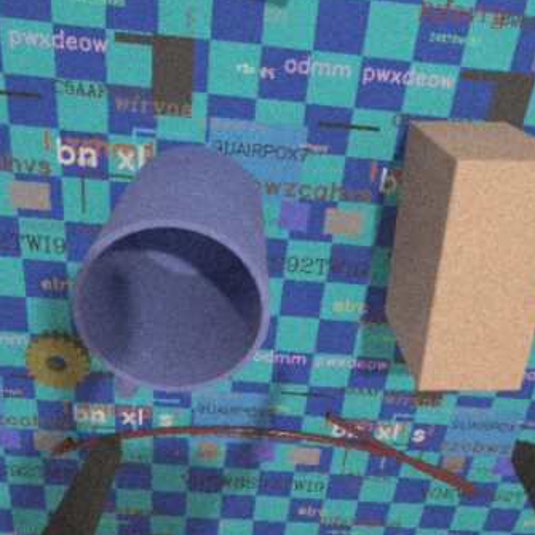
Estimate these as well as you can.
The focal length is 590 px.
| the mug ahead of fingertips along the tool axis (inches) | 7.7 |
| fingertip move to point column 251, row 451 (inches) | left: 1.1 / down: 7.5 / forward: 8.3 |
| gripper tip distance to the gear (inches) | 10.2 |
| the mug left/right of gripper | left |
